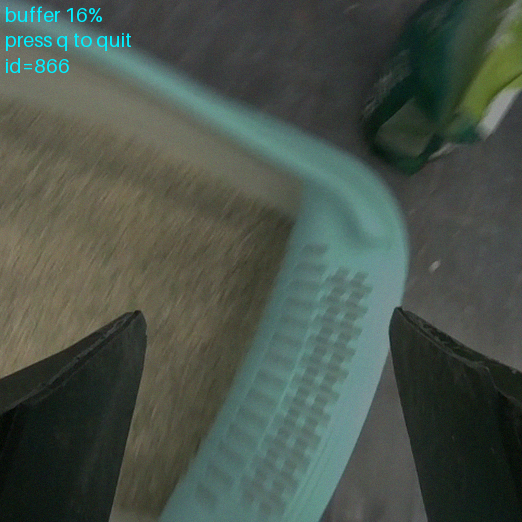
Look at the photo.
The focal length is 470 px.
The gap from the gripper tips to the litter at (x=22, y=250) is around 33.6 centimeters.
